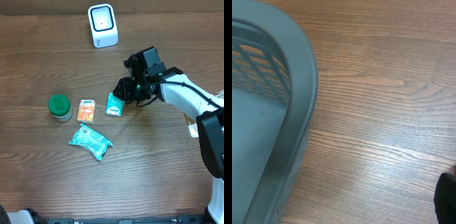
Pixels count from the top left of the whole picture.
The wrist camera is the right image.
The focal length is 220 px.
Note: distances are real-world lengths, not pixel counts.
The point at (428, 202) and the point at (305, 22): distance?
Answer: 41.4 cm
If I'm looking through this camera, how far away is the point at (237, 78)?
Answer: 32.6 cm
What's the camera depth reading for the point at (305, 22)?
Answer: 45.7 cm
